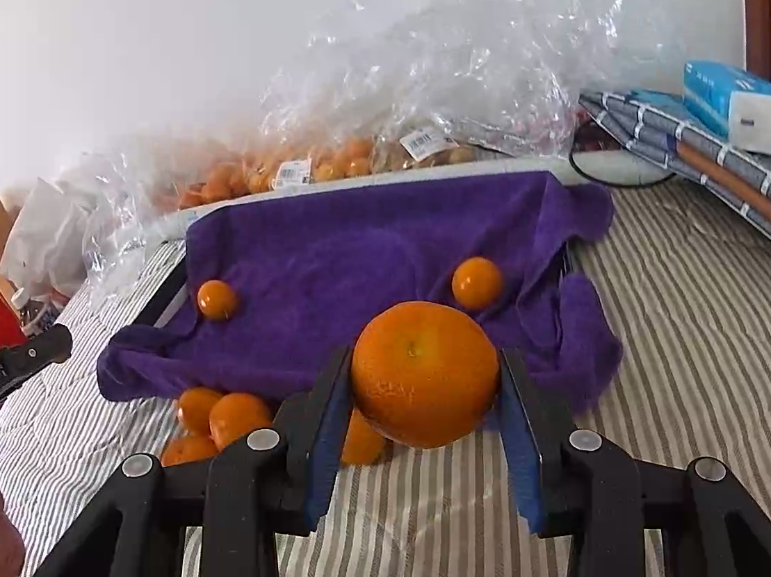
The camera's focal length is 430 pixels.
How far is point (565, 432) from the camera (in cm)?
8.0
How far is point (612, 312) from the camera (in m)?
0.255
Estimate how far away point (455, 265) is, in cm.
30.2
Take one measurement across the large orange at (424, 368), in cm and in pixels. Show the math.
Physical span ≈ 3.9 cm
Edge pixels: (412, 447), (435, 303)
Apparent span = √((435 − 412)² + (447 − 303)²) = 146 px
